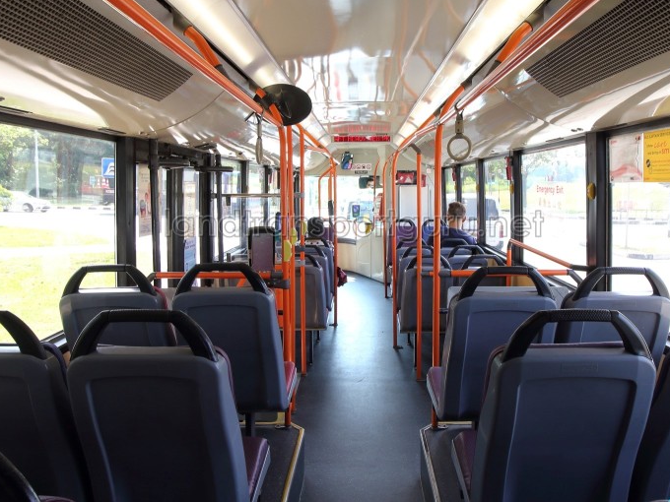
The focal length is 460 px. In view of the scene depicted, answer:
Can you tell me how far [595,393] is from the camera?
1507 millimetres

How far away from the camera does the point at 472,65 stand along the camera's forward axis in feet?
11.2

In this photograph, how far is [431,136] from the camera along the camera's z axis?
7317 millimetres

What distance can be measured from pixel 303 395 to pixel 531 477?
289cm

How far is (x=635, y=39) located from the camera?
2.07 metres

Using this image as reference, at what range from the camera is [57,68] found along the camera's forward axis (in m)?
2.37

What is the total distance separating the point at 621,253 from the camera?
164 inches

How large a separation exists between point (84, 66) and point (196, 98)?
1.22m

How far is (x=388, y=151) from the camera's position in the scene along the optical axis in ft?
32.1

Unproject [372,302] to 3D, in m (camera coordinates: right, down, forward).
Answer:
(0.68, 0.88, 7.98)

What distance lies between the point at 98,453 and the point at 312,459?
1869 mm

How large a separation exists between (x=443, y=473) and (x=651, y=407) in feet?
4.66

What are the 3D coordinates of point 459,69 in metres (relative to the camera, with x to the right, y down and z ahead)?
(1.00, -1.46, 3.55)

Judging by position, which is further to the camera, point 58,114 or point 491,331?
point 58,114

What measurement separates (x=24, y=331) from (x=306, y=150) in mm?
6267

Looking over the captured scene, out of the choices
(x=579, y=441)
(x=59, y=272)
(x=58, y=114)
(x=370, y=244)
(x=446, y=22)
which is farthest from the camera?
(x=370, y=244)

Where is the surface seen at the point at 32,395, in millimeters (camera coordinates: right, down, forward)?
(-1030, 488, 1642)

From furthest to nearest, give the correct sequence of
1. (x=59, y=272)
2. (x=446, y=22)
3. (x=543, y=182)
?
(x=543, y=182), (x=59, y=272), (x=446, y=22)

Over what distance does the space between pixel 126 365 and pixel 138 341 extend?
150 centimetres

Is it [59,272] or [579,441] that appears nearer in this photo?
[579,441]

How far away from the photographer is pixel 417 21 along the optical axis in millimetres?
2582

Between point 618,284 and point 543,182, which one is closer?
point 618,284

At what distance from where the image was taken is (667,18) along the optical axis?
1815mm
